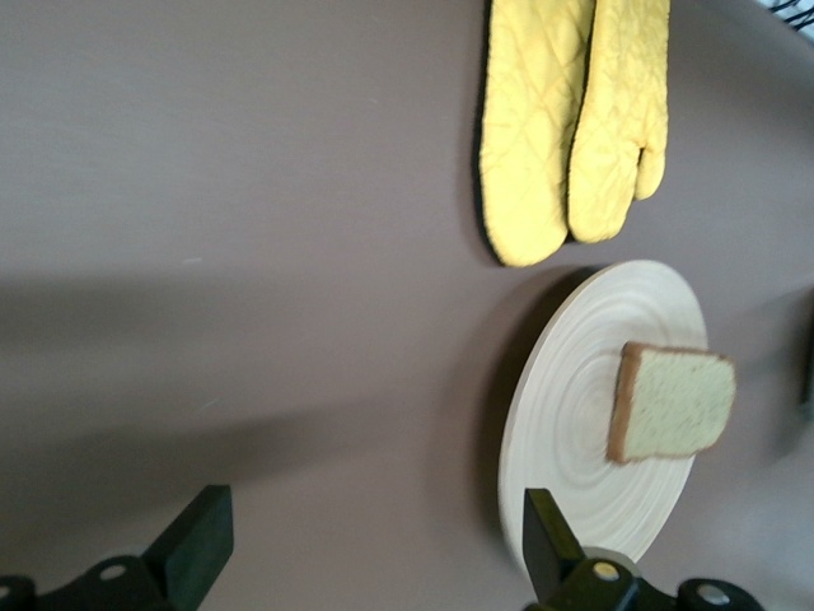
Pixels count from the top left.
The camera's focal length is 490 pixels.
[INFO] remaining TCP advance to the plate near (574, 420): 26 centimetres.
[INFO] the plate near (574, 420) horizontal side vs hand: Right.
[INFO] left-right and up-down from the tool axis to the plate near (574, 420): Right 15 centimetres, down 6 centimetres.
